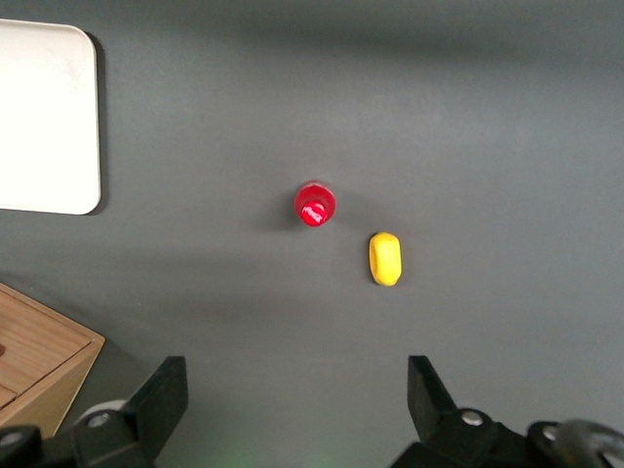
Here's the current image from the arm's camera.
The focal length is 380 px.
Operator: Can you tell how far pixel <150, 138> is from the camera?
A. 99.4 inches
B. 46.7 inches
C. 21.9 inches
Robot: C
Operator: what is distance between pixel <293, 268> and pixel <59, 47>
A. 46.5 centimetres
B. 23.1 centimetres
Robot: A
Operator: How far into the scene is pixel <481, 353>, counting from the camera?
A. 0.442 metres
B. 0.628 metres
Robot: B
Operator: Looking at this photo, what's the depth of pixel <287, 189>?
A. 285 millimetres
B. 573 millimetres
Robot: B
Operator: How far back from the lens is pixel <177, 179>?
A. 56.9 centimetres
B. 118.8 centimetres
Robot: A
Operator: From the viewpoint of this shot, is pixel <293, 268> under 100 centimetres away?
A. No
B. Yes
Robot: B
